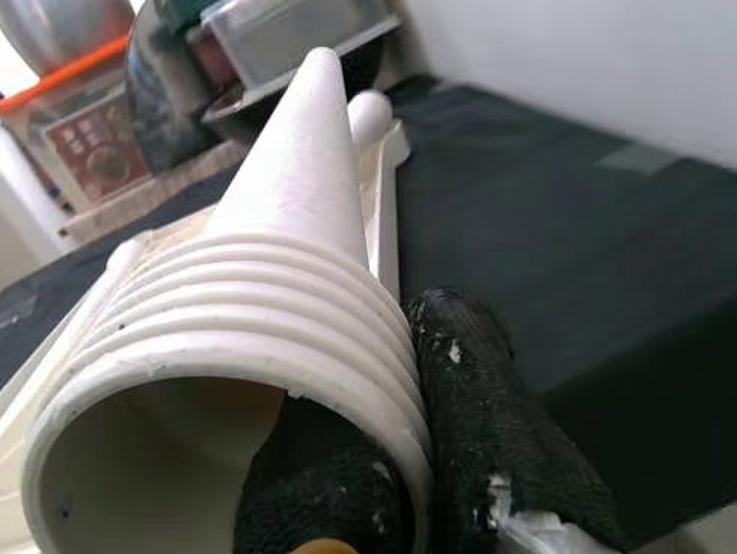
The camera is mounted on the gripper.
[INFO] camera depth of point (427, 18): 71.5 cm
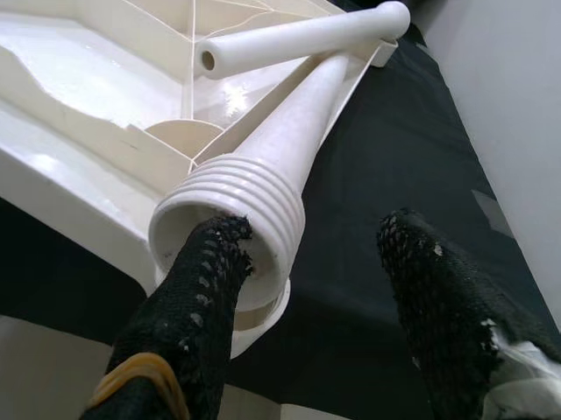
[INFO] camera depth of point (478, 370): 5.7 cm
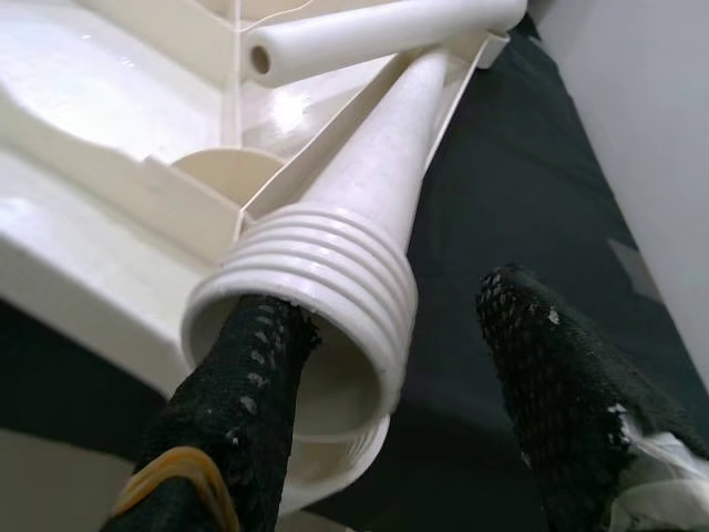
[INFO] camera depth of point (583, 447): 6.1 cm
